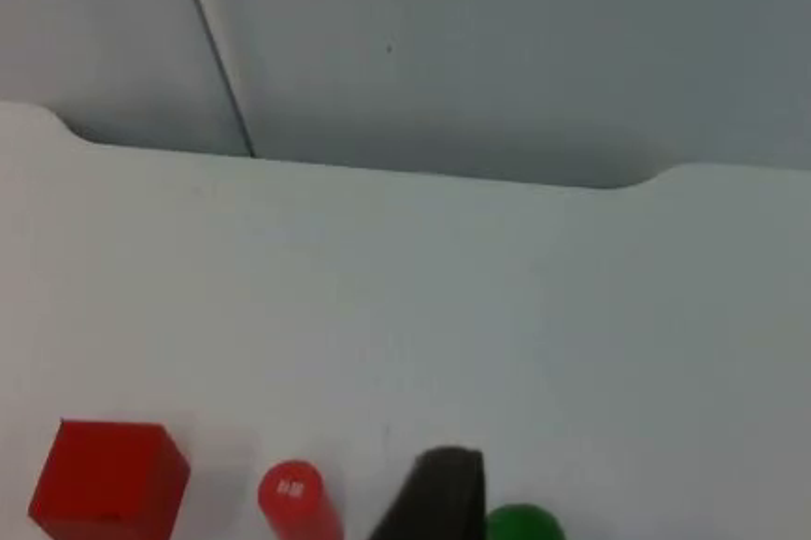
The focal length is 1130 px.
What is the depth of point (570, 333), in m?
0.630
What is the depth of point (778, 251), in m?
0.662
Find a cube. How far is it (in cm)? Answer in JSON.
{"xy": [111, 488], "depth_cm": 52.5}
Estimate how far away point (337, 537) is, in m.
0.547
